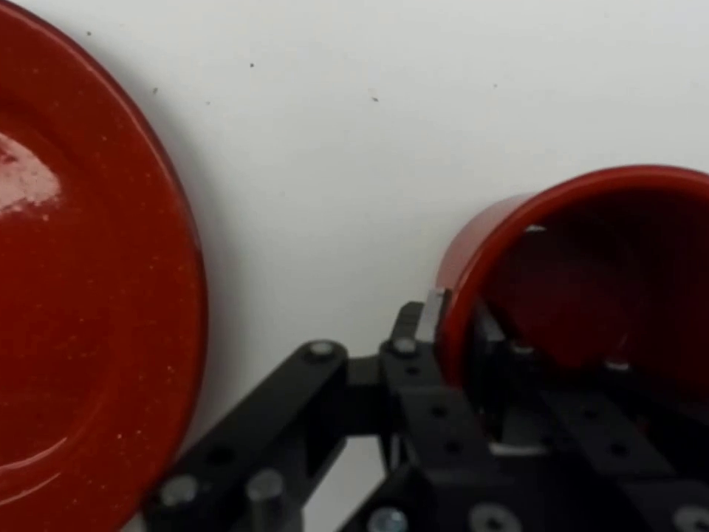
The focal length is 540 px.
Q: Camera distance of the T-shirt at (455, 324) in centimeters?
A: not in view
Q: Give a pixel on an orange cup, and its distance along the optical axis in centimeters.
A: (617, 296), 21.6 cm
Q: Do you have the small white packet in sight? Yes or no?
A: no
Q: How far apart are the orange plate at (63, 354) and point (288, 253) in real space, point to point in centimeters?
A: 11.4 cm
